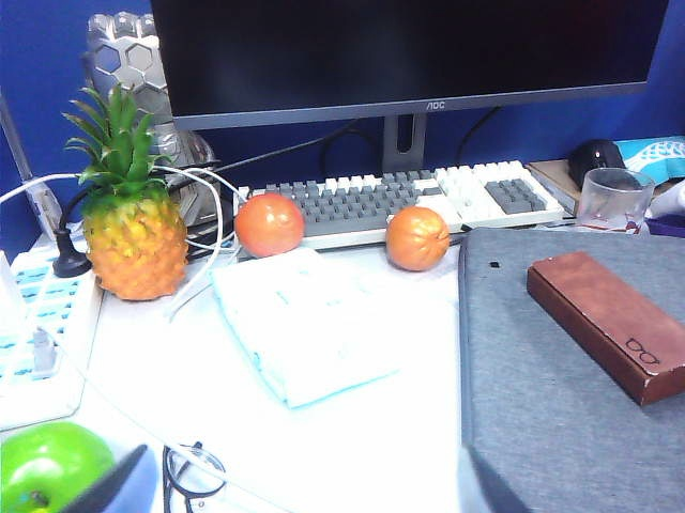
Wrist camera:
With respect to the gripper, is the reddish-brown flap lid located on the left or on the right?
right
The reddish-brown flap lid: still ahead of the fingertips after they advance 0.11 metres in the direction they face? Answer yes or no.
yes
